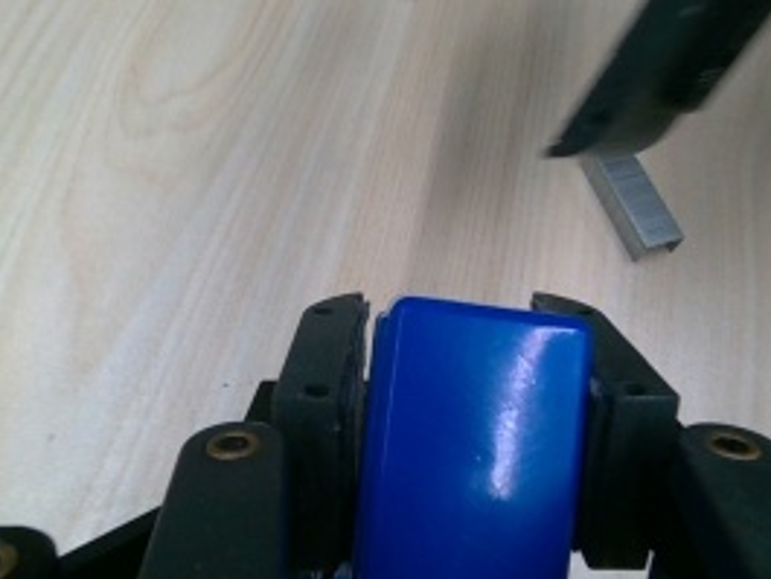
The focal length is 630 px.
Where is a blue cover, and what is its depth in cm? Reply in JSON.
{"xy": [478, 382], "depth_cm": 7.5}
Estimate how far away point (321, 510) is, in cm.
7.5
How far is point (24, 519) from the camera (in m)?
0.139
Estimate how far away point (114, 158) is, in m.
0.179
